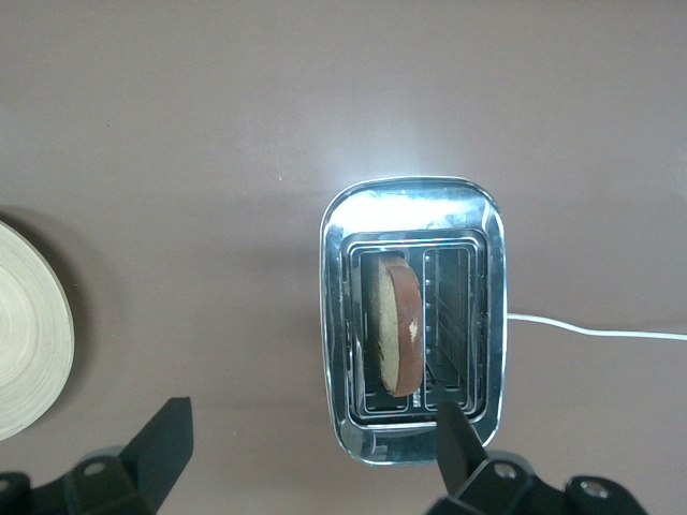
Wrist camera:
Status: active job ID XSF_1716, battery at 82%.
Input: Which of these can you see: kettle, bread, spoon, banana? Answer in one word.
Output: Bread
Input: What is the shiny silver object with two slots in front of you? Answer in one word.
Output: Toaster
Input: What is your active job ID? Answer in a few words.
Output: XSF_1716
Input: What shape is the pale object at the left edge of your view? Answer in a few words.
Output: Round, partly cut off
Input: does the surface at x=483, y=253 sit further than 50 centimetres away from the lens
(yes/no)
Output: No.
